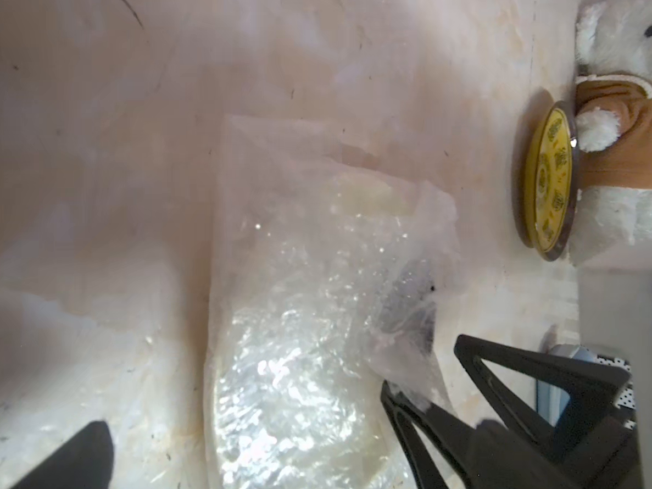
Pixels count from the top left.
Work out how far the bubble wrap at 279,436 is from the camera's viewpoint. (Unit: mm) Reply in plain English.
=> Depth: 165 mm.
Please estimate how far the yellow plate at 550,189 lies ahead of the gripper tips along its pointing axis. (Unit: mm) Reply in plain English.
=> 319 mm ahead.
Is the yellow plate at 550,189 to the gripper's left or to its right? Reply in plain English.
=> Confirmed: right.
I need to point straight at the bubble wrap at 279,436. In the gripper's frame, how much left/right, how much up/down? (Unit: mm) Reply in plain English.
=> You'd move 5 mm left and 63 mm down.
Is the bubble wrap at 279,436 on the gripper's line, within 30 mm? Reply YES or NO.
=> NO
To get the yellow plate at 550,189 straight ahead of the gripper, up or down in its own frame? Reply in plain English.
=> It's down.
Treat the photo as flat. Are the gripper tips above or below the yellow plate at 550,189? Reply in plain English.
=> The gripper tips appear below the yellow plate at 550,189 in the photo.
